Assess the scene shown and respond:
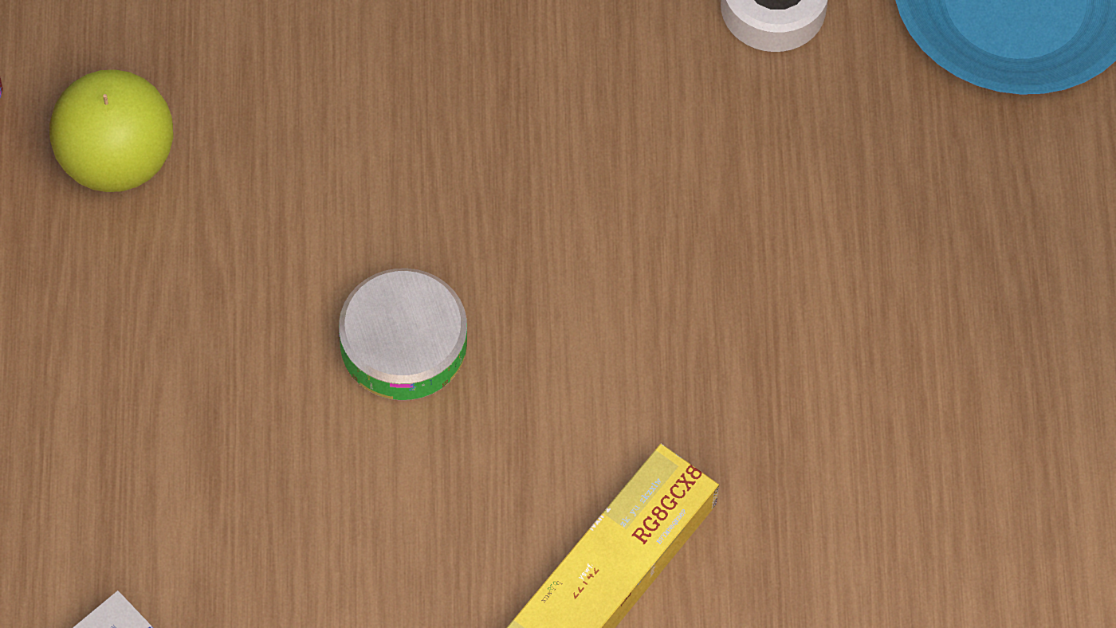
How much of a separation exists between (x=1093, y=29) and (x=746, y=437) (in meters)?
0.399

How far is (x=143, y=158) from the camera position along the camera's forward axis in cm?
246.0

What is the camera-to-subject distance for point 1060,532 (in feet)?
7.925

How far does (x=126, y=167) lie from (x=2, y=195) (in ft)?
0.342

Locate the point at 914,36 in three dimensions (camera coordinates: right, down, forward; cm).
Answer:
(24.8, -19.3, 255.2)

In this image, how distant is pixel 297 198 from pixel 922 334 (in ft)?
1.428

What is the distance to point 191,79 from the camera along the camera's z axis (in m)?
2.550

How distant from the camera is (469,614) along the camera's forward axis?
2382mm

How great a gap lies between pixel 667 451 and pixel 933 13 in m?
0.399

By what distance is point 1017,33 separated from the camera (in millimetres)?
2576

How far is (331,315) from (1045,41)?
53.9 centimetres

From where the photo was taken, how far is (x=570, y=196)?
2.516 m

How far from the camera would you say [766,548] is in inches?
94.73

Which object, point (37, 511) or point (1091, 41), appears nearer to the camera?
point (37, 511)

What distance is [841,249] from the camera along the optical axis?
2503 mm

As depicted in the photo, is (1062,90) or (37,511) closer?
(37,511)

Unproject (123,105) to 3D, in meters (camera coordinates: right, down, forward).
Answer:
(-0.290, -0.139, 2.454)

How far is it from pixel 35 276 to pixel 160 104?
0.473ft

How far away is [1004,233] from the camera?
98.87 inches

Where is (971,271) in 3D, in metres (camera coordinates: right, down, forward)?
(0.281, -0.029, 2.498)
